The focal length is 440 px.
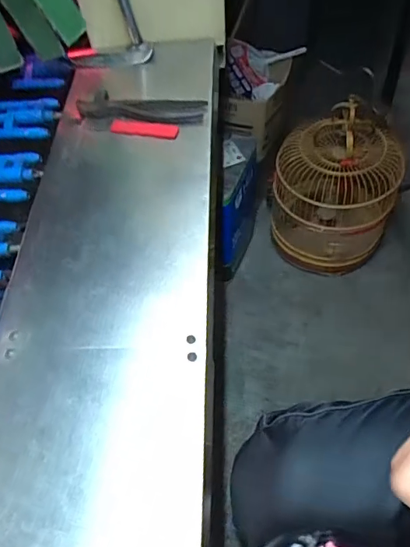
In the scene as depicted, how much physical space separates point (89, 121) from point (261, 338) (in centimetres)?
80.1

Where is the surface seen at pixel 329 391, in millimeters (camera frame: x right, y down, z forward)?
(343, 327, 1195)

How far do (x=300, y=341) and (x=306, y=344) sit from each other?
1.7 centimetres

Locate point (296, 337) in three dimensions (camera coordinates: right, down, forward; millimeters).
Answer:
(269, 188, 1279)

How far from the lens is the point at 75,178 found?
602 millimetres

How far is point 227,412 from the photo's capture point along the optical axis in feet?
3.721

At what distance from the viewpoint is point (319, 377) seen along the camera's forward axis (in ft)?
3.982

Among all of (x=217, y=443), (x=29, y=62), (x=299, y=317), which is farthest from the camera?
(x=299, y=317)

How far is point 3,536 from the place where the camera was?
1.147 feet

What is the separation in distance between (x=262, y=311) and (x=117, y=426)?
0.965 m

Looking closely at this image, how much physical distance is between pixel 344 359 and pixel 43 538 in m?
1.045

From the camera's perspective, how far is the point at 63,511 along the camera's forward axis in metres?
0.357

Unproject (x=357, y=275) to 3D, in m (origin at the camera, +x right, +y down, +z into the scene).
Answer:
(0.487, 0.010, 1.412)

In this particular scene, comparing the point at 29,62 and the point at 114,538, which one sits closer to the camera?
the point at 114,538

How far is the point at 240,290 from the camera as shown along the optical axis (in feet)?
4.514

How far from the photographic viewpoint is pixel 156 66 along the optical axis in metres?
0.792

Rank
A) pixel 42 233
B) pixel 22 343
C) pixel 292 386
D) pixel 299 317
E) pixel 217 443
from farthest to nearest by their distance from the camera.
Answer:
1. pixel 299 317
2. pixel 292 386
3. pixel 217 443
4. pixel 42 233
5. pixel 22 343

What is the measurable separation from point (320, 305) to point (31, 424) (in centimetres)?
107.1

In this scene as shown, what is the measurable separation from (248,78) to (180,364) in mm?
1327

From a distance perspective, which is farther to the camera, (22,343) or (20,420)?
(22,343)

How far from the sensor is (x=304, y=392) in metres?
1.183

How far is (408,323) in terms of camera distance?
129.2cm
